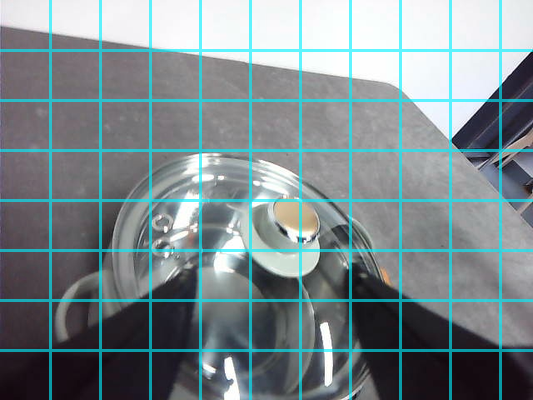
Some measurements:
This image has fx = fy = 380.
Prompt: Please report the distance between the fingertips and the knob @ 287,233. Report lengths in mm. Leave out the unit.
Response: 138

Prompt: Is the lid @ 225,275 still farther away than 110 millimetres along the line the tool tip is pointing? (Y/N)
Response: Y

